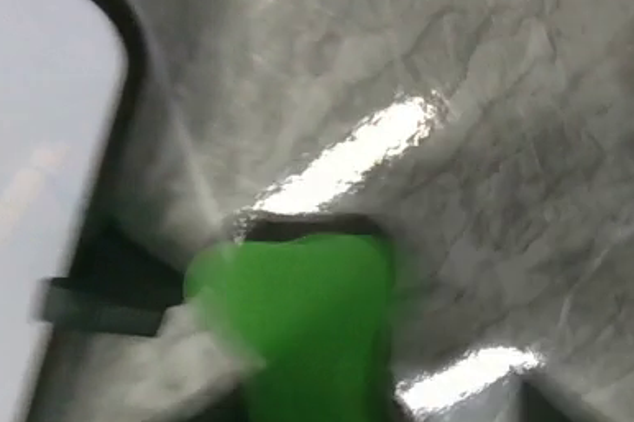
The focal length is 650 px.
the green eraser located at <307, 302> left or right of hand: left
